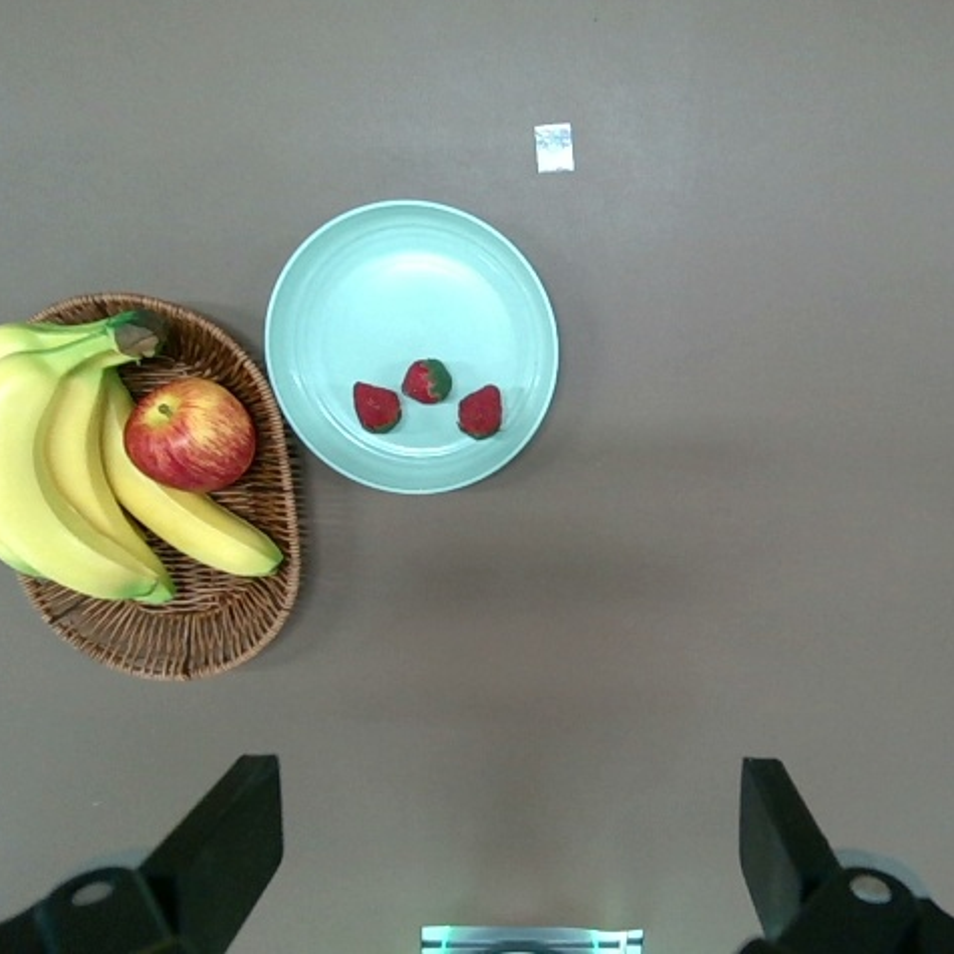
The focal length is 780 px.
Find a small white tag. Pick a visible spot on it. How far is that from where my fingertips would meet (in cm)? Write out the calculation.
Where the fingertips would meet: pixel (513, 775), depth ≈ 16.4 cm
Small white tag: pixel (553, 145), depth ≈ 51.9 cm
Ahead = object depth − fingertip depth = 51.9 − 16.4 = 35.5 cm
Right of the fingertips ≈ 0.4 cm
Down from the fingertips ≈ -28.6 cm
Total distance = √(ahead² + right² + down²) = √(35.5² + 0.4² + (-28.6)²) = 45.6 cm
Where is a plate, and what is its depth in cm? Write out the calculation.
Position in the image: (396, 272)
Edges: (264, 348), (559, 348)
Size in pixels = 559 − 264 = 295 px
Real size ≈ 20.1 cm
Depth = focal length × real size / size in pixels = 780 × 20.1 / 295 = 53.1 cm
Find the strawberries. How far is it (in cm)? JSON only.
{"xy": [430, 398], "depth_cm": 53.2}
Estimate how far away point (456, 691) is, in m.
0.623
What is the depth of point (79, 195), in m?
0.522
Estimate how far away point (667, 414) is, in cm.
56.7
